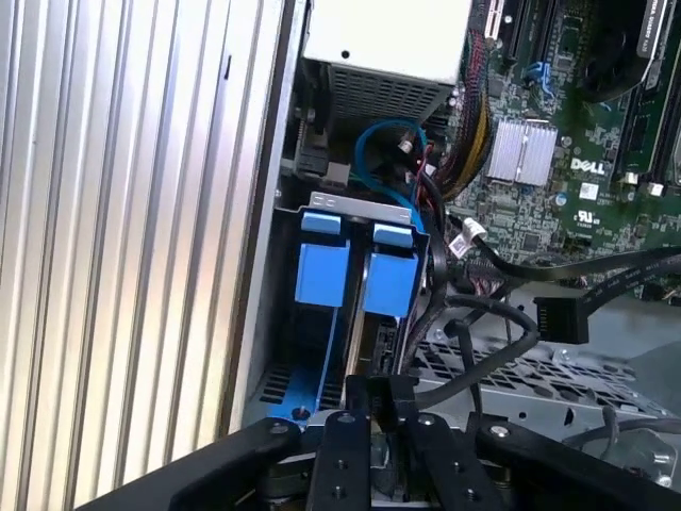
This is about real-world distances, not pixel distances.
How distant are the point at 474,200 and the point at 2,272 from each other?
1.231 feet

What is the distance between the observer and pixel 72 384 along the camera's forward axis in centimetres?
34.5

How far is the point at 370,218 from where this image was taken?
0.18m

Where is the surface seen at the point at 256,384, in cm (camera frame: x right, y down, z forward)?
(-4.8, 7.1, 24.1)

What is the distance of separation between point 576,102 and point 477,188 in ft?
0.31

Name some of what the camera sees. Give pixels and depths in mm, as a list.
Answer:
- twin carrier [321, 272]: 181 mm

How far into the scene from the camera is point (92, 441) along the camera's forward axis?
0.35m

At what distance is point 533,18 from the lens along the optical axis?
298 millimetres

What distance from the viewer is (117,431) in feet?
1.15

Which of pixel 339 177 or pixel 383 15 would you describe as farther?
pixel 339 177

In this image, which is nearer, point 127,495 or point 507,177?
point 127,495

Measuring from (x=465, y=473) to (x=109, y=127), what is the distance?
1.141ft

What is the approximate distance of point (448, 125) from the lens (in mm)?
300

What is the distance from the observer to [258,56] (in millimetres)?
324

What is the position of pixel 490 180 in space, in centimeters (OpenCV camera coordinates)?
(11.0, -5.9, 31.1)

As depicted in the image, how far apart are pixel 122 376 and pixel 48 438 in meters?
0.08

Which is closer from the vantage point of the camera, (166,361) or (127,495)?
(127,495)

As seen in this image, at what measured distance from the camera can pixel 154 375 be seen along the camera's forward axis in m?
0.35
